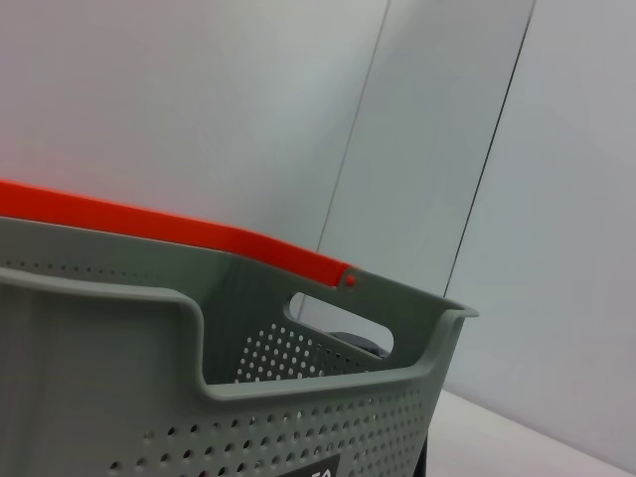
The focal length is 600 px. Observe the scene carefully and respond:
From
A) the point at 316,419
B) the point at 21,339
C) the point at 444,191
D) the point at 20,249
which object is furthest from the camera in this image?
the point at 444,191

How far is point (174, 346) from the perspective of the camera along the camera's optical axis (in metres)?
0.205

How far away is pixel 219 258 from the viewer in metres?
0.541

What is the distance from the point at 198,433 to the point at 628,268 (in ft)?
2.566

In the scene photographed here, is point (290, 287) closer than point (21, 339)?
No

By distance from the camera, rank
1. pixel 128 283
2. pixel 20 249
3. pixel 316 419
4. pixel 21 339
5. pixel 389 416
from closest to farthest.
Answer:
pixel 21 339
pixel 316 419
pixel 389 416
pixel 20 249
pixel 128 283

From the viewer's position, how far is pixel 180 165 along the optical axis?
51.8 centimetres

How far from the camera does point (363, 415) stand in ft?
1.039

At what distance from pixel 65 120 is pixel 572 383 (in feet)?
2.506

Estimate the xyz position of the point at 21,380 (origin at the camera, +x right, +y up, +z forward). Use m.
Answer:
(-0.084, -0.040, 0.176)

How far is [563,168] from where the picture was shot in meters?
0.898

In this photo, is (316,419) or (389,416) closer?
(316,419)

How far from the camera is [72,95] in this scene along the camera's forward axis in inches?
16.97

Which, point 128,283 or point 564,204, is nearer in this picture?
point 128,283

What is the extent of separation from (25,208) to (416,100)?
504 mm

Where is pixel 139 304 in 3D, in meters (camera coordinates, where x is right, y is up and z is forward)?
(-0.054, -0.019, 0.190)

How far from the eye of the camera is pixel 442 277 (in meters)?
0.963

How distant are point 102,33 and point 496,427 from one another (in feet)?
2.356

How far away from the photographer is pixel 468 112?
2.860 feet

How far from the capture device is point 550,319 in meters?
0.901

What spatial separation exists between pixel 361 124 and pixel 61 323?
55.4 cm

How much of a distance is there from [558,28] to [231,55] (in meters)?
0.604

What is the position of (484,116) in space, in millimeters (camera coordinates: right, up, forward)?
(259, 190, 913)
